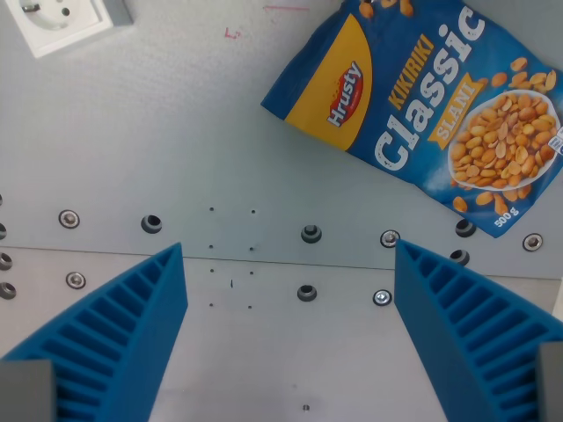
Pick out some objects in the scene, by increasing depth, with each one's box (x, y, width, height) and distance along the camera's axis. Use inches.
1. white power socket: [5, 0, 126, 57], 14.3 in
2. blue peanut bag: [262, 0, 301, 237], 15.2 in

